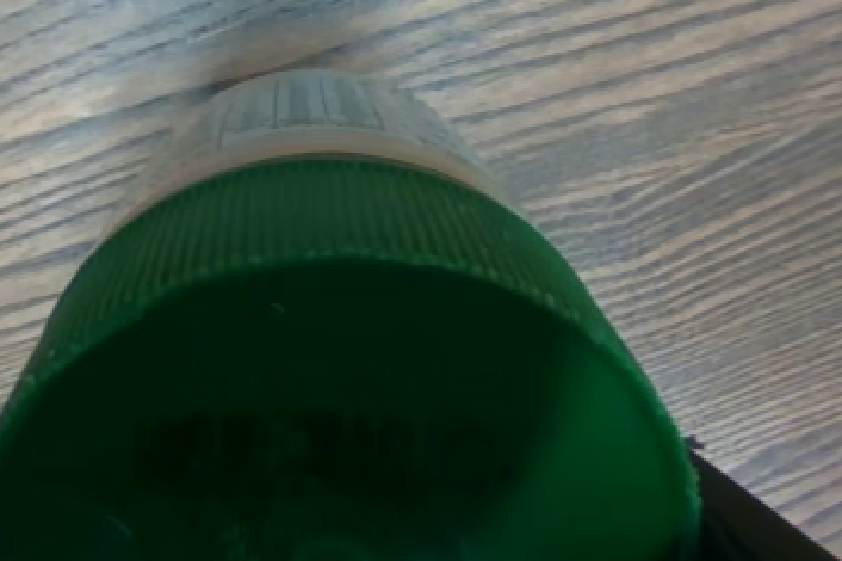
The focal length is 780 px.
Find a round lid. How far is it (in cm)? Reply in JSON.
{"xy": [335, 421], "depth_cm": 6.4}
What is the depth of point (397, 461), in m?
0.065
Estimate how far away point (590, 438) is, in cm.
6.7
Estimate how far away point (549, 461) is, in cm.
6.7
